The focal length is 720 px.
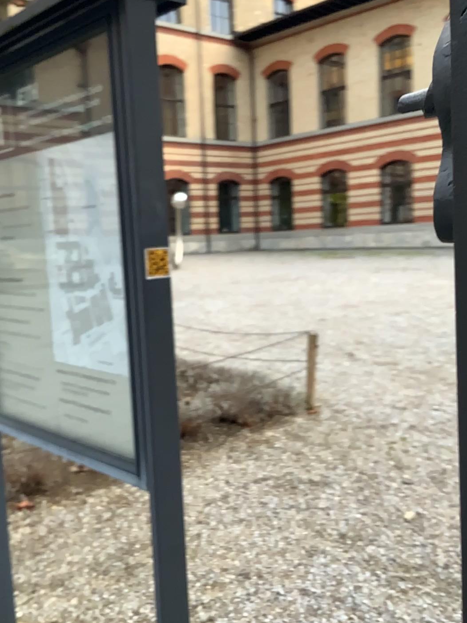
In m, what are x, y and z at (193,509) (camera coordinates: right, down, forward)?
(-0.21, 1.02, 3.66)

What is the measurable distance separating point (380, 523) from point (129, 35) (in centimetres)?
259

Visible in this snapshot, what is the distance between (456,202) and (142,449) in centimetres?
139

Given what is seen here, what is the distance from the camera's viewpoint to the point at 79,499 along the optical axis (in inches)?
147

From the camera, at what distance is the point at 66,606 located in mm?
2722

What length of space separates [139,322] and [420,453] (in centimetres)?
304

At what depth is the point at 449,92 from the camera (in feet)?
1.33

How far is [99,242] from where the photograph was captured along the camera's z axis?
5.81 ft

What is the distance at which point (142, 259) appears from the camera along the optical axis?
63.0 inches

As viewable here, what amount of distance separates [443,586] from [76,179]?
211 centimetres

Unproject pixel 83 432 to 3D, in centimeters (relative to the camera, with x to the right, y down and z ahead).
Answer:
(-41, 33, 193)

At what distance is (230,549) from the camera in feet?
10.4

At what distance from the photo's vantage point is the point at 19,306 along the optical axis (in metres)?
2.14

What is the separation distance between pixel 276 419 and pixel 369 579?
2.15m

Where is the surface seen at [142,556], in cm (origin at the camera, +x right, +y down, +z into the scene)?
(-39, 106, 308)

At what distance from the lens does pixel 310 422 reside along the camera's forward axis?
4.92 m

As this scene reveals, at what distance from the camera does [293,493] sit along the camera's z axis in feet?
12.3

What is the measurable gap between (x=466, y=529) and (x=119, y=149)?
127 cm
